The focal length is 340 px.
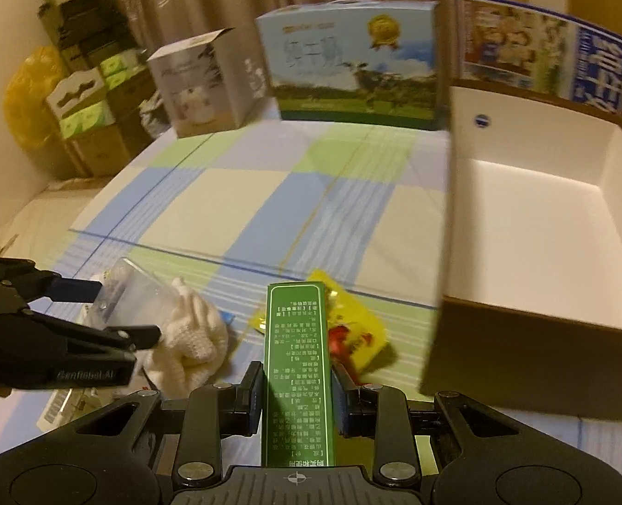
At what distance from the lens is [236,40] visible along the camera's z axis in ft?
1.823

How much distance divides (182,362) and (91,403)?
4.20 inches

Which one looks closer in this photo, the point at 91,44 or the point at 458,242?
the point at 458,242

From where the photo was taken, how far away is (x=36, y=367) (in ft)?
0.371

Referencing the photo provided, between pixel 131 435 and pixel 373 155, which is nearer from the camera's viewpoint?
pixel 131 435

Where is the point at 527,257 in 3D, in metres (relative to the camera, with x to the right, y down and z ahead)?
(0.219, 0.000, 0.301)

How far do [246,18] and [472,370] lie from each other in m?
1.657

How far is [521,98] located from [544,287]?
0.772 ft

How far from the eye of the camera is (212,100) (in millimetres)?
561

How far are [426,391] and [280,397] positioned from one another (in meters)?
0.148

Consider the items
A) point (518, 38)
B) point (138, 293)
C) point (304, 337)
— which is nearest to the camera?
point (304, 337)

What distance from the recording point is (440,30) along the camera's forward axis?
0.392 meters

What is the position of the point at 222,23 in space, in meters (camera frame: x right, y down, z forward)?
(-0.405, -1.113, 1.354)

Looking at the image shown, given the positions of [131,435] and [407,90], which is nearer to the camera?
[131,435]

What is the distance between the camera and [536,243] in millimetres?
312

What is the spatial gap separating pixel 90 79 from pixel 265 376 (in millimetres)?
1715

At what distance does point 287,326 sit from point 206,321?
0.460 ft

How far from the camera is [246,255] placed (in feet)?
1.201

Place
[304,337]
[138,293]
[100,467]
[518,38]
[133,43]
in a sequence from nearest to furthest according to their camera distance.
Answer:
[100,467] → [304,337] → [138,293] → [518,38] → [133,43]

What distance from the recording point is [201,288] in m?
0.343

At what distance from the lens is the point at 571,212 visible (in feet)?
1.108

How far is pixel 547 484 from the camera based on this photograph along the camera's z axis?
0.042 meters

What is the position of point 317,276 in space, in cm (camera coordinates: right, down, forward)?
(0.6, 2.2, 31.4)
